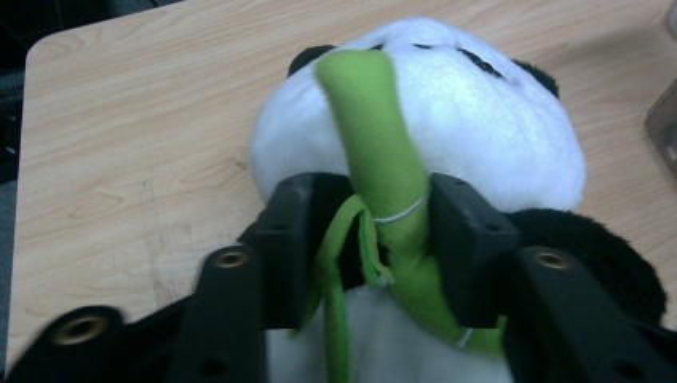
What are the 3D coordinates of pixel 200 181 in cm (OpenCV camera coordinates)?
(-9.0, -0.7, 22.5)

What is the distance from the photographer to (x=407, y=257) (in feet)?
0.308

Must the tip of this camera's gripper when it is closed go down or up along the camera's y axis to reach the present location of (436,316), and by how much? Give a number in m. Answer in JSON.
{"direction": "down", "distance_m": 0.024}

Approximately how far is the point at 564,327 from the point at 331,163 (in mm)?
67

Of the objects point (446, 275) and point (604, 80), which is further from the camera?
point (604, 80)

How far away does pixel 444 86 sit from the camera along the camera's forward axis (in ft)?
0.365

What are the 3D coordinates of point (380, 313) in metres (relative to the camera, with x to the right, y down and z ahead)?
(0.011, 0.032, 0.092)

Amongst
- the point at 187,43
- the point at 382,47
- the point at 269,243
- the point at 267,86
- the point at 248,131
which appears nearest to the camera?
the point at 269,243

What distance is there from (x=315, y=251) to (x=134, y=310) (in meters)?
0.147

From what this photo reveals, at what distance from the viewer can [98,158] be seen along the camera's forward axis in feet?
0.776

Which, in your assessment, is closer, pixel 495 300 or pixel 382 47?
pixel 495 300

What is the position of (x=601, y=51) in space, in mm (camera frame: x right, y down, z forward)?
(205, -110, 268)

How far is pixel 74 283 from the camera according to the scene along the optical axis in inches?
7.67

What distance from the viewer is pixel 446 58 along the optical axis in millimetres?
118

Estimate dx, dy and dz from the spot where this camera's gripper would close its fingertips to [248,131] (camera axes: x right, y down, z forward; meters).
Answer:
(-0.073, -0.050, 0.129)

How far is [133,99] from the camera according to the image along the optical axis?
0.861 ft

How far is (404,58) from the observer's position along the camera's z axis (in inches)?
4.67

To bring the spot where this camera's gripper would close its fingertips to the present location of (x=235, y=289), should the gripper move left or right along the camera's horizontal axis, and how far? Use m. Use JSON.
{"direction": "left", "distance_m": 0.028}

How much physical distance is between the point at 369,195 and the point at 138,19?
1.085ft

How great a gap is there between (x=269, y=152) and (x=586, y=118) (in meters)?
0.232

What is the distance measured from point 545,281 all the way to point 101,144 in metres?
0.277

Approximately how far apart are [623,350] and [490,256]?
2.7 cm

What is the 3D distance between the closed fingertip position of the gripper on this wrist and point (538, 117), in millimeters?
70

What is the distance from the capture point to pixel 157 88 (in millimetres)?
267

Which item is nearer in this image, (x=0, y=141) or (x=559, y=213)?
(x=559, y=213)

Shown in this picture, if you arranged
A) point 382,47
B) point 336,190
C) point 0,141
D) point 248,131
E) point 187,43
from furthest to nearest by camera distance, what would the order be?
point 0,141, point 187,43, point 248,131, point 382,47, point 336,190

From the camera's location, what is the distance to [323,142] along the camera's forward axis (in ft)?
0.331
